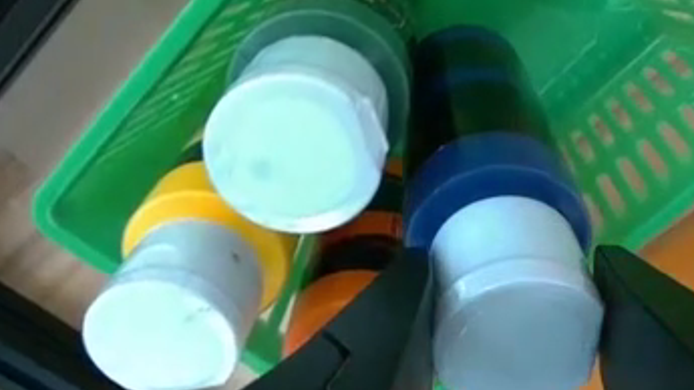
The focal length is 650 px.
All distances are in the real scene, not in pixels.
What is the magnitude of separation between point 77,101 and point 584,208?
0.164 meters

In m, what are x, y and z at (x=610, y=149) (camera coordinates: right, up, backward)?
(0.075, 0.013, -0.176)

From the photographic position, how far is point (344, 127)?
0.099 metres

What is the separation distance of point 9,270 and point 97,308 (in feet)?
0.487

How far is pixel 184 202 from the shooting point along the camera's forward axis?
134mm

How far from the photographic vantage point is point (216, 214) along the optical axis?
0.131 metres

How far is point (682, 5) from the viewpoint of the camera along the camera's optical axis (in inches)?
5.78

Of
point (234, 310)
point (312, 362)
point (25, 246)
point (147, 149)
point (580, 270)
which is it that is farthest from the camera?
point (25, 246)

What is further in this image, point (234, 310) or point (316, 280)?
point (316, 280)

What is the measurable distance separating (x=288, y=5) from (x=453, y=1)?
0.258 feet

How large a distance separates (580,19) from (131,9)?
13.0 cm

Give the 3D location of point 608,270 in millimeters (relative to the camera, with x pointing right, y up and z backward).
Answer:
(38, -11, -90)

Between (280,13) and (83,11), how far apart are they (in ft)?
0.350

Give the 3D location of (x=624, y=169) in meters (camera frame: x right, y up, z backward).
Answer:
(0.075, 0.007, -0.166)

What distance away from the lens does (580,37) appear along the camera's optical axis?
18.3 centimetres

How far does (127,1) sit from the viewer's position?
19.5 centimetres

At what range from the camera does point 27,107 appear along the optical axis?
0.708 feet

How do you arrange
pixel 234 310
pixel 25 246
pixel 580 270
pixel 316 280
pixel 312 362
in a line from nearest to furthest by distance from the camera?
1. pixel 312 362
2. pixel 580 270
3. pixel 234 310
4. pixel 316 280
5. pixel 25 246

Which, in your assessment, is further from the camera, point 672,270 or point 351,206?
point 672,270

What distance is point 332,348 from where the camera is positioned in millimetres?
72

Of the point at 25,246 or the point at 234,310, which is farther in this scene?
the point at 25,246

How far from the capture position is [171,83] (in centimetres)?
15.8

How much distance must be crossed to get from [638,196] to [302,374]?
12.1cm
